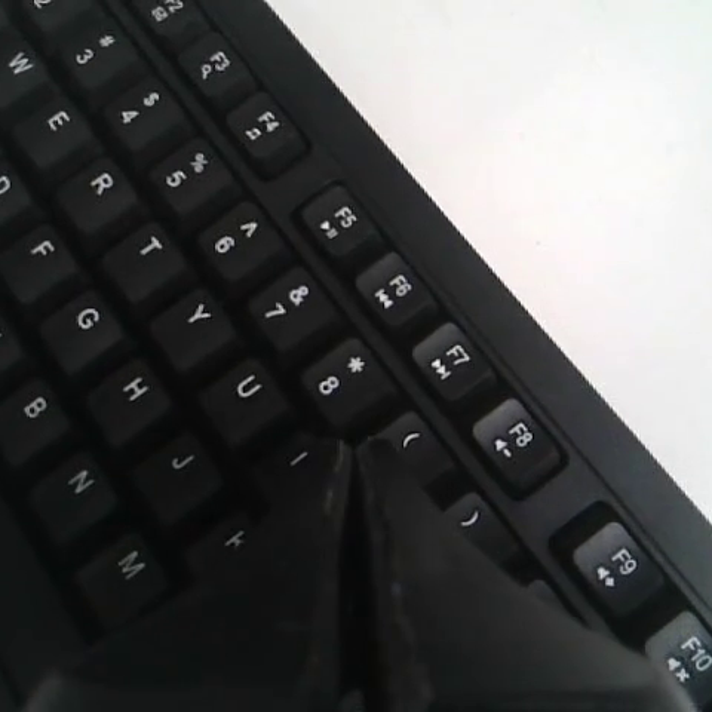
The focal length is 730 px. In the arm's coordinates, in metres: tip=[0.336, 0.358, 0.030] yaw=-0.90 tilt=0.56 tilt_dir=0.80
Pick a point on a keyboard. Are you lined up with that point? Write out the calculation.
Keyboard: at (160, 273)
Spot straight below the gripper: (357, 523)
Gap right in the image: about -0.042 m
Gap up in the image: about 0.050 m
Image right, in the arm's axes = (cos(yaw), sin(yaw)) = (cos(-0.90), sin(-0.90)) = (0.622, -0.783)
Image up, in the arm's axes = (-sin(yaw), cos(yaw)) = (0.783, 0.622)
Move = gap right * image right + gap up * image up = -0.042 * (0.622, -0.783) + 0.050 * (0.783, 0.622) = (0.013, 0.064) m
Target = tip + move = (0.336, 0.358) + (0.013, 0.064) = (0.349, 0.422) m
Length of the move = sqrt(0.013^2 + 0.064^2) = 0.065 m
Lined up (within 0.02 m)? 0.065 >= 0.02, so no
